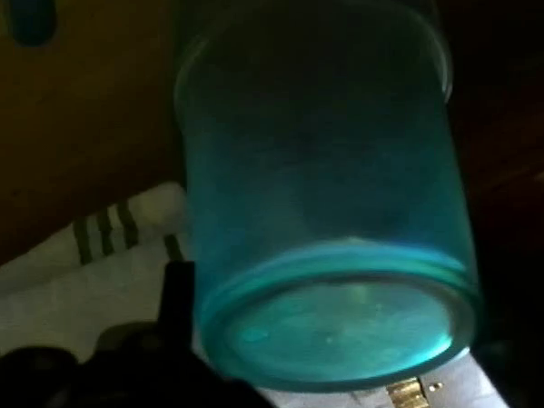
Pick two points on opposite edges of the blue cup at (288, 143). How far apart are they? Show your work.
Actual span ≈ 6.5 cm
Opposite edges: (183, 153), (449, 129)
Apparent span = √((449 - 183)² + (153 - 129)²) = 267 px
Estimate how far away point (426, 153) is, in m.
0.148
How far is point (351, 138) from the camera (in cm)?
14.5
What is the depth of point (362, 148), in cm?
14.4
